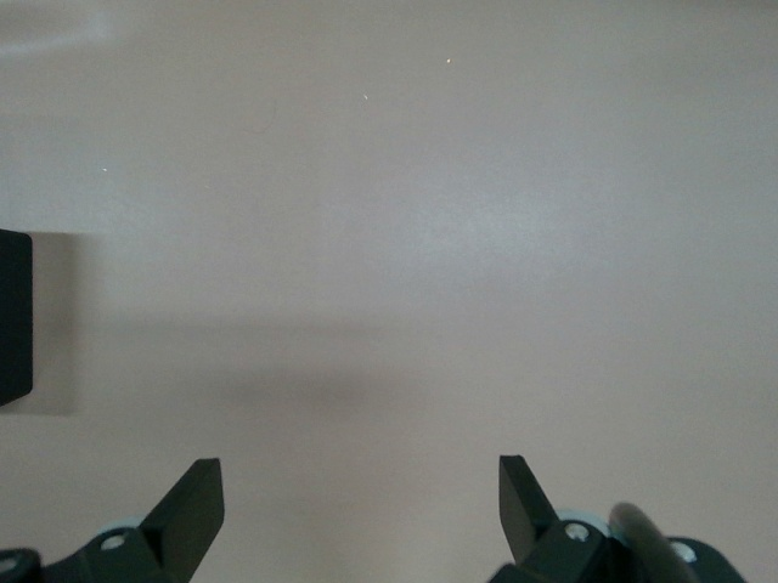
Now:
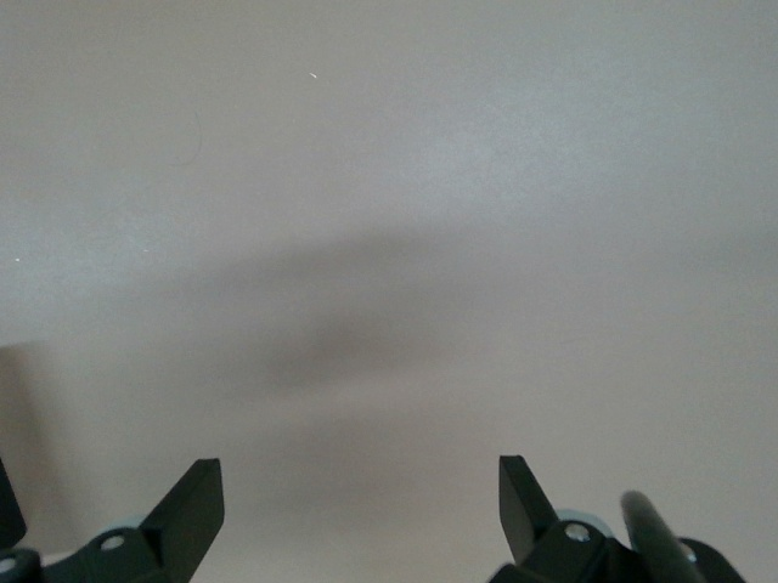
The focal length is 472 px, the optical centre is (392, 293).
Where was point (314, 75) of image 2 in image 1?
[367, 93]
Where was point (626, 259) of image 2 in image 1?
[554, 274]
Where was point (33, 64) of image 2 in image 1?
[169, 34]
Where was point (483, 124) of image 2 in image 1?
[475, 156]
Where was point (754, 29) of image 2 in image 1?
[659, 142]
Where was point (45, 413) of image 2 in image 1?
[82, 291]
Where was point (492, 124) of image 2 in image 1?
[481, 158]
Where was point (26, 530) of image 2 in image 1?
[31, 386]
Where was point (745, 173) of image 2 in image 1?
[643, 233]
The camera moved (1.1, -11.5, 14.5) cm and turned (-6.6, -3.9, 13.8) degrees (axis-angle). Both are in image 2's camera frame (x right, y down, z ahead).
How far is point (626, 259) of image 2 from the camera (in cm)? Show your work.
Same point in image 1: (554, 274)
Lens distortion: small
Corrected for the turn = (554, 274) rotated by (6.6, 3.9, -13.8) degrees = (577, 174)
Parallax in y = 174 - 259 = -85 px
Pixels from centre = 174 - 293 = -119 px
Depth = (focal length × move down - pixels from centre × move ahead) / parallax = (472 × (-11.5) - (-119) × 14.5) / (-85) = (-5428 - (-1725.5)) / (-85) = -3702.5 / (-85) = 43.6 cm
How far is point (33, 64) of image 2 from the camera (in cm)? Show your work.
Same point in image 1: (169, 34)
Lens distortion: small
Corrected for the turn = (169, 34) rotated by (6.6, 3.9, -13.8) degrees = (131, 30)
Parallax in x = 131 - 33 = 98 px
Pixels from centre = 131 - 392 = -261 px
Depth = (focal length × move right - pixels from centre × move ahead) / parallax = (472 × 1.1 - (-261) × 14.5) / 98 = (519.2 - (-3784.5)) / 98 = 4303.7 / 98 = 43.9 cm
